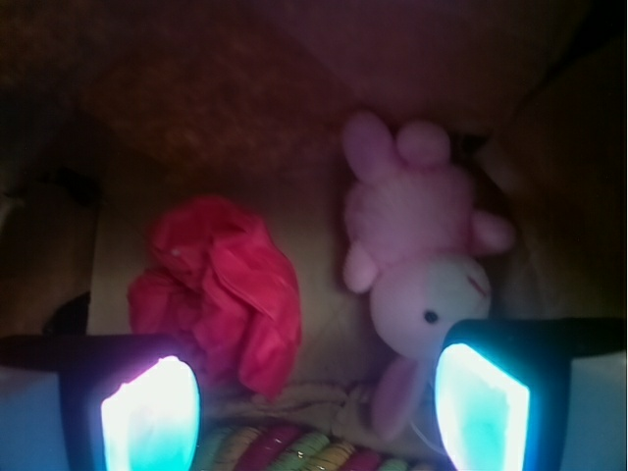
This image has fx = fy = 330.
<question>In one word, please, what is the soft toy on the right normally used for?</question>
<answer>Play</answer>
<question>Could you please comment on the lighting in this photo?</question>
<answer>The scene is dim, with overexposed bluish-white glows on the gripper fingers.</answer>
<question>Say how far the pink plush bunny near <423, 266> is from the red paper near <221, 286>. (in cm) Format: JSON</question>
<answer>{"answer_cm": 6.4}</answer>
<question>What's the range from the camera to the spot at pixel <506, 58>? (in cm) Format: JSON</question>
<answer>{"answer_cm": 8.0}</answer>
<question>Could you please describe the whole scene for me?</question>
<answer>The camera looks down into what appears to be a dim, brown, box-like container. A soft pink toy animal lies on the right and a crumpled, bright pinkish-red item lies on the left, with a striped, glittery item at the bottom. Two brightly glowing gripper fingers reach in from the lower corners.</answer>
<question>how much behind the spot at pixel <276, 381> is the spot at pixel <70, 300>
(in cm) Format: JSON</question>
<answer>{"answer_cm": 4.0}</answer>
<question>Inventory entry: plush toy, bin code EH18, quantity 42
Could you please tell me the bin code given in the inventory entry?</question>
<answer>Bin code EH18</answer>
